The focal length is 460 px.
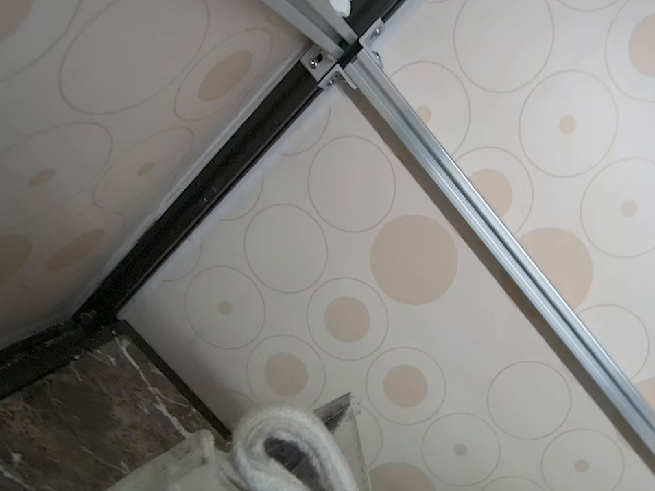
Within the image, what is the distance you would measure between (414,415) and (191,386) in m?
0.301

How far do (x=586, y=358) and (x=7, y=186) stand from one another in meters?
0.533

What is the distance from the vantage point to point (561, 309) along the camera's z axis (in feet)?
1.548

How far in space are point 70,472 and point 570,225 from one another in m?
0.549

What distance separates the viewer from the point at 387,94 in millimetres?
489

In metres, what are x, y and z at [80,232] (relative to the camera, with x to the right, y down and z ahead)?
(-0.223, -0.010, 0.486)

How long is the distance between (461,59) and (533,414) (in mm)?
410

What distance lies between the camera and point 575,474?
1.764 ft

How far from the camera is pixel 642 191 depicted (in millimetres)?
454

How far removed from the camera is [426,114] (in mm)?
509

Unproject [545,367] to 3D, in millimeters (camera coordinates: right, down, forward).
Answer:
(271, 142, 524)

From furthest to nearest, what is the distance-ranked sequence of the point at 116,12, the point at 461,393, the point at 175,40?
the point at 461,393 > the point at 175,40 > the point at 116,12

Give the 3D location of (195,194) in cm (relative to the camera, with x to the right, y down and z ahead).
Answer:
(-14.3, -5.3, 56.8)

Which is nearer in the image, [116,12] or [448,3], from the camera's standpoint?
[116,12]

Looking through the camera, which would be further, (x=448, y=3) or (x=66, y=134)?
(x=448, y=3)

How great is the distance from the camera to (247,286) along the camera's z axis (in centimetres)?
61.0

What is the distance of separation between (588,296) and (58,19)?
1.694 feet

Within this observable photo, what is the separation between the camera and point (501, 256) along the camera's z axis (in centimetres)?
47.7

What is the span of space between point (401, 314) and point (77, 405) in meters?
0.348

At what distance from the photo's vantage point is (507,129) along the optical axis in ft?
1.595

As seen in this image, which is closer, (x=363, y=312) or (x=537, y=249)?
(x=537, y=249)

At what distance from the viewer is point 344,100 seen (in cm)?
53.3

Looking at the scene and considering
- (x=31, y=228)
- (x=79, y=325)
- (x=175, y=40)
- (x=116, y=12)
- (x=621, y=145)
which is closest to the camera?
(x=116, y=12)
